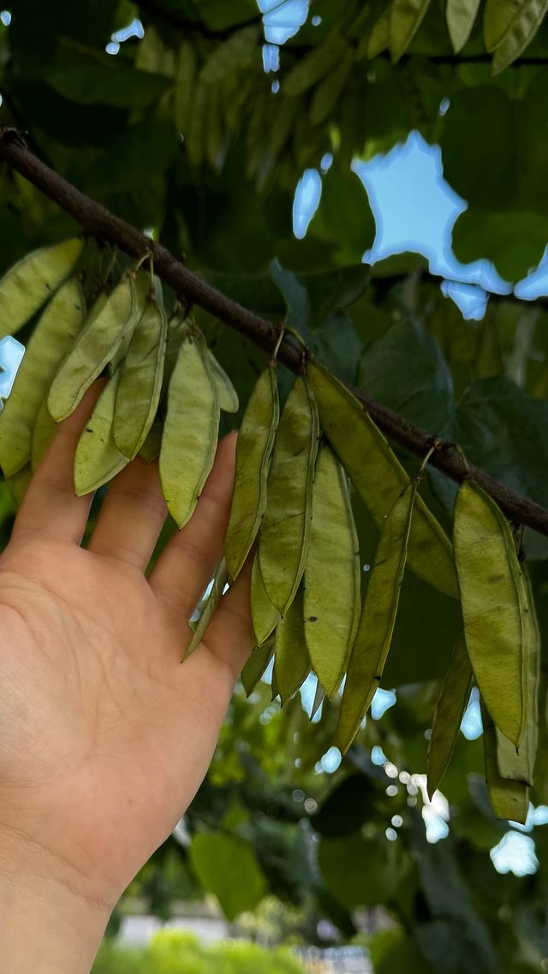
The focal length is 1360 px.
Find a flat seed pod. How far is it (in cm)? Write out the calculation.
Location: (376, 620)
Edge pixels: (344, 752), (414, 481)
Apparent size = sqrt((414 - 344)**2 + (752 - 481)**2) = 280 px
True size ~ 10.3 cm
Depth = focal length * true size / apparent size = 1360 * 10.3 / 280 = 50.0 cm
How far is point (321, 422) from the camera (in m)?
0.54
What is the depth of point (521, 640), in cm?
49.6
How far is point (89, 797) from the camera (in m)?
0.53
